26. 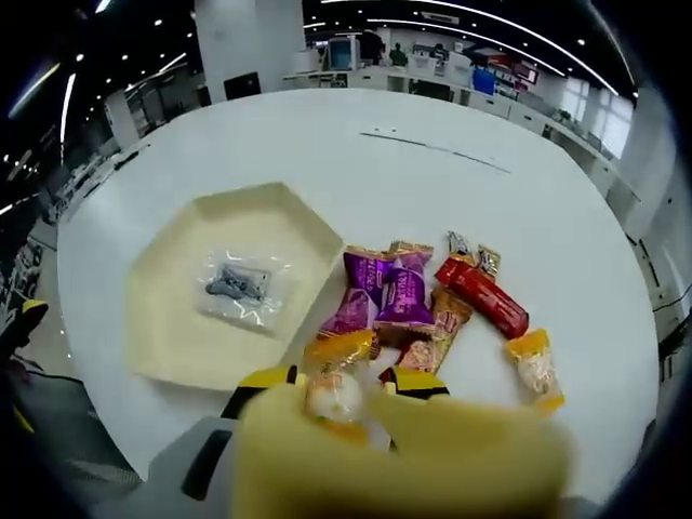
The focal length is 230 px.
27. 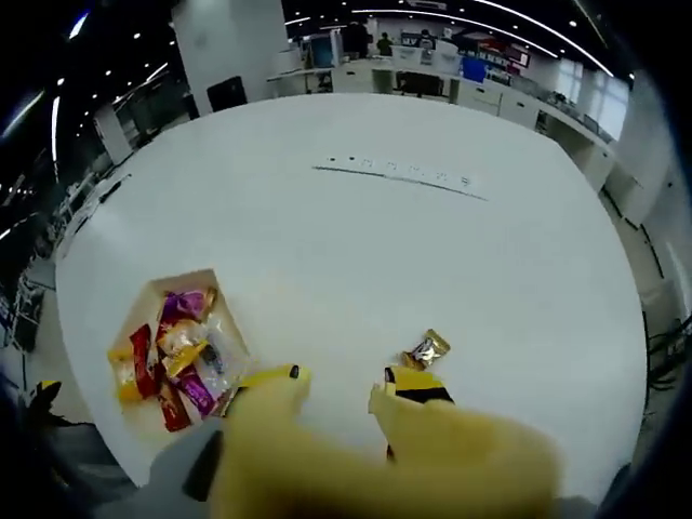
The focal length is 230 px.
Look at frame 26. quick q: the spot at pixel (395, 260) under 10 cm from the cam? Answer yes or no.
no
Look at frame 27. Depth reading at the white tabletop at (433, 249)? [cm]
approximately 24.6 cm
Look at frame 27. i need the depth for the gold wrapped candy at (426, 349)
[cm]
approximately 17.7 cm
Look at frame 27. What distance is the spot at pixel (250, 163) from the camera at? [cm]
approximately 41.1 cm
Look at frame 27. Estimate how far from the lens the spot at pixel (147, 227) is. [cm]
approximately 34.2 cm
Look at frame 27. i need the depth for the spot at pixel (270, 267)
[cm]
approximately 25.1 cm
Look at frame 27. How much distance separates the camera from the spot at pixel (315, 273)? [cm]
approximately 24.1 cm
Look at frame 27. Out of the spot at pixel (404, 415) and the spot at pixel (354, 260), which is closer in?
the spot at pixel (404, 415)
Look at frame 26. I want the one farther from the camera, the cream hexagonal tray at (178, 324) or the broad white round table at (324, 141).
the broad white round table
